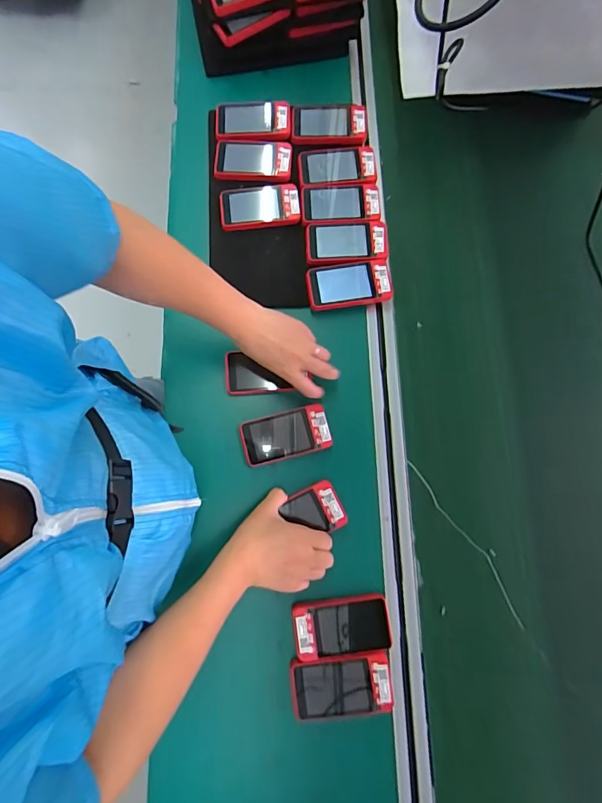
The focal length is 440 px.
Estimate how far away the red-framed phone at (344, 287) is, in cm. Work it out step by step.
Opposite edges: (307, 291), (391, 280)
True span across the line of sight ~ 12.6 cm
Apparent span = sqrt((391 - 307)**2 + (291 - 280)**2) = 85 px
Depth = focal length * true span / apparent span = 440 * 12.6 / 85 = 65.2 cm
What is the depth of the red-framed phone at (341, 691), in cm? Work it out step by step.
Opposite edges: (291, 691), (391, 683)
True span across the line of sight ~ 12.2 cm
Apparent span = sqrt((391 - 291)**2 + (691 - 683)**2) = 100 px
Depth = focal length * true span / apparent span = 440 * 12.2 / 100 = 53.7 cm
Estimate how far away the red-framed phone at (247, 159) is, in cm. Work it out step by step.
Opposite edges: (213, 162), (291, 163)
True span across the line of sight ~ 12.4 cm
Apparent span = sqrt((291 - 213)**2 + (163 - 162)**2) = 78 px
Depth = focal length * true span / apparent span = 440 * 12.4 / 78 = 69.9 cm
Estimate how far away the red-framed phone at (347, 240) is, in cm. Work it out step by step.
Opposite edges: (305, 245), (387, 241)
True span across the line of sight ~ 12.4 cm
Apparent span = sqrt((387 - 305)**2 + (245 - 241)**2) = 82 px
Depth = focal length * true span / apparent span = 440 * 12.4 / 82 = 66.5 cm
